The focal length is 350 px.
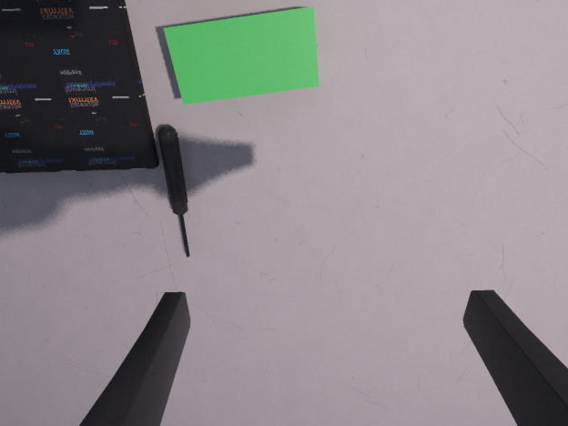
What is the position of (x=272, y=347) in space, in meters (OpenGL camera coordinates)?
(-0.012, -0.144, -0.373)

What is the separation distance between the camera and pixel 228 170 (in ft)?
0.889

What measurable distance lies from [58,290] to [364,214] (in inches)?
11.42

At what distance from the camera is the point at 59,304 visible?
0.334 m

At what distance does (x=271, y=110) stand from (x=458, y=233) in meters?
0.195

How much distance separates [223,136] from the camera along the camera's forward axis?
0.844ft

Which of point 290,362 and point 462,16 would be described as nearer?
point 462,16

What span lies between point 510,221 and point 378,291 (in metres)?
0.131

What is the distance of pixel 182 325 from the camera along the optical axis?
0.328 feet

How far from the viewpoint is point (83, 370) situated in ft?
1.253

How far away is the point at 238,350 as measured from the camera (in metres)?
0.374

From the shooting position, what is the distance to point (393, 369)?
1.306 ft

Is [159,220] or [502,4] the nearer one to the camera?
[502,4]

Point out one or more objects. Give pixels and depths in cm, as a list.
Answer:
- screwdriver (174, 175): 25.8 cm
- block (245, 55): 21.0 cm
- book (66, 86): 22.8 cm

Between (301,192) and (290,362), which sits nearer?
(301,192)

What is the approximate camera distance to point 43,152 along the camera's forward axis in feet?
0.819

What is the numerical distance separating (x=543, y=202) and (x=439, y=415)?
31.1 centimetres

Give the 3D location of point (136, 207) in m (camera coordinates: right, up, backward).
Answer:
(-0.121, 0.004, -0.284)
